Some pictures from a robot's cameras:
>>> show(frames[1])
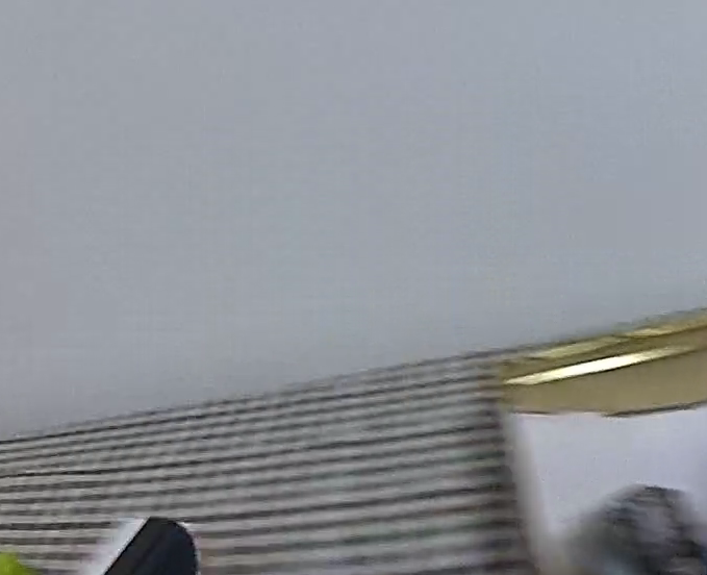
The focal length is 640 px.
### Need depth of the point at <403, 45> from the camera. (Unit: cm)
33 centimetres.

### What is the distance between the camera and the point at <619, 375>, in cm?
31 centimetres.

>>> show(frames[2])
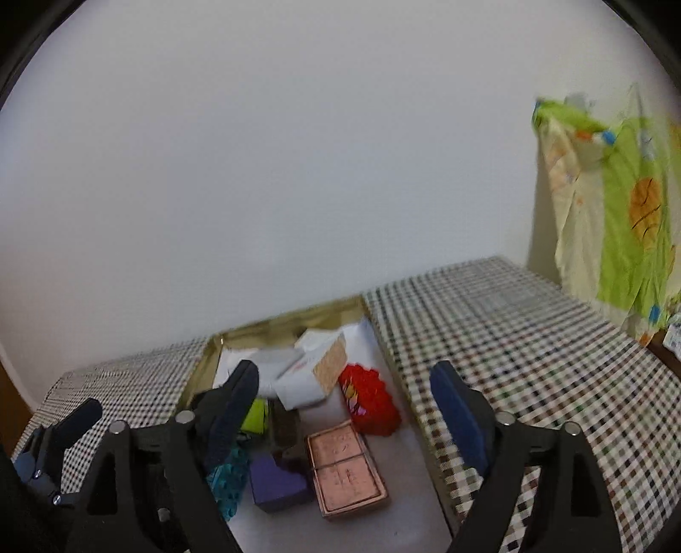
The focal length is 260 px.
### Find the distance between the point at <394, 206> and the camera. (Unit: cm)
38 centimetres.

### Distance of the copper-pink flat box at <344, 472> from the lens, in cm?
13 centimetres.

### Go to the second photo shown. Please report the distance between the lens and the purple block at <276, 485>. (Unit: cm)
13 centimetres.

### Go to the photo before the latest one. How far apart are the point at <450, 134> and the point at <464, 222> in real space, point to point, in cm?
5 centimetres.

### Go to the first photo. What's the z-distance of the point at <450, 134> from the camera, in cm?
35 centimetres.

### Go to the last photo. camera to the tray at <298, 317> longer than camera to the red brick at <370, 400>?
Yes.

